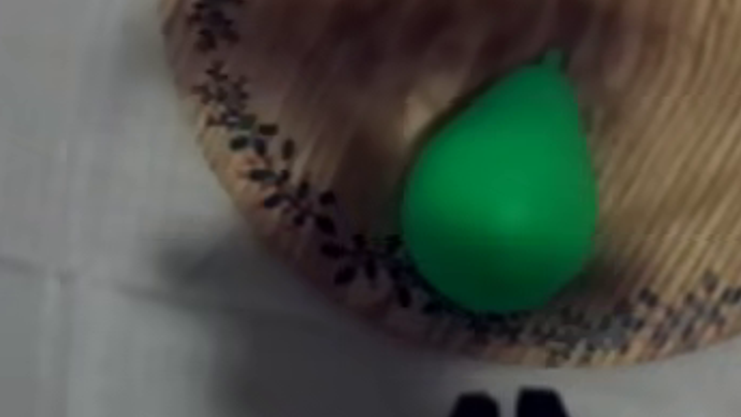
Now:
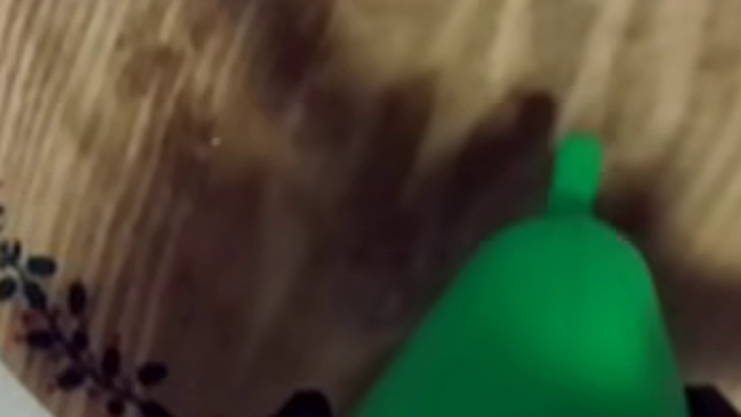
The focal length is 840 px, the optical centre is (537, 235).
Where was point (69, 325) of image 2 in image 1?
[279, 166]
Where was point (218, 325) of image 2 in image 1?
[374, 168]
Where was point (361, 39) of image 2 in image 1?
[473, 13]
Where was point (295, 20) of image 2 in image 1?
[438, 0]
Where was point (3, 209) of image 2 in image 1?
[249, 94]
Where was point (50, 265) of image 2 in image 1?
[274, 128]
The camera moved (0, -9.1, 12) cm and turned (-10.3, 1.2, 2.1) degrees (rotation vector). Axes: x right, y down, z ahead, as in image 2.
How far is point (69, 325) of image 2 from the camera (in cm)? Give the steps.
In image 1: (279, 166)
Lens distortion: too large to triangulate
Depth ≈ 15.7 cm
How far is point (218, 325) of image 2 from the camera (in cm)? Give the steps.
In image 1: (374, 168)
Lens distortion: too large to triangulate
Depth ≈ 16.0 cm
